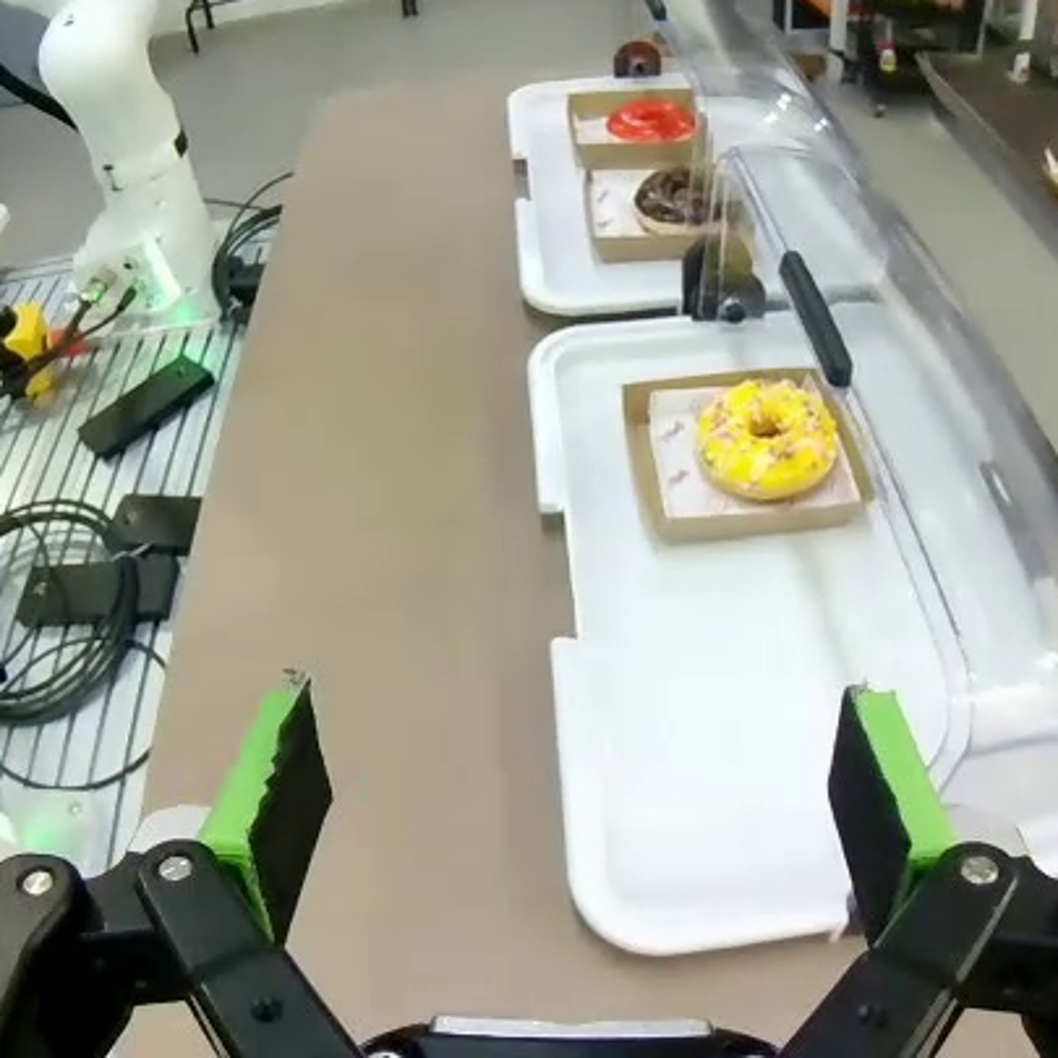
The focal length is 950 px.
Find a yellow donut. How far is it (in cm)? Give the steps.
Location: (769, 442)
Opposite edges: (698, 440), (837, 440)
Size in pixels = 837 - 698 = 139 px
Actual size ~ 9.1 cm
Depth = focal length * actual size / size in pixels = 950 * 9.1 / 139 = 62.2 cm
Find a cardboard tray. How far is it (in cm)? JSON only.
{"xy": [842, 495], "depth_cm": 58.4}
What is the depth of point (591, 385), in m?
0.685
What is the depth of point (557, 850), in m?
0.454
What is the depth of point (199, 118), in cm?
313.5
